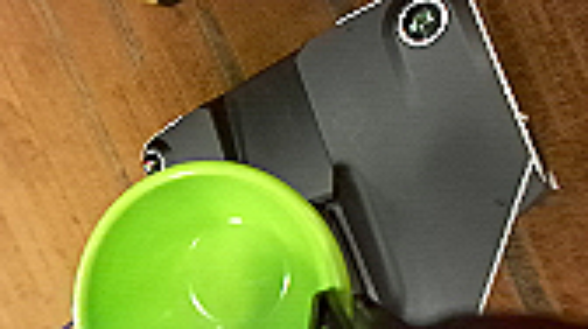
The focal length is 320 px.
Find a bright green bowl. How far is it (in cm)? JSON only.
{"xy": [211, 257], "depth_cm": 16.5}
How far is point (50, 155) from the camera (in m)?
1.33
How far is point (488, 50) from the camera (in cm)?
35.4
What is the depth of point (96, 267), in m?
0.14
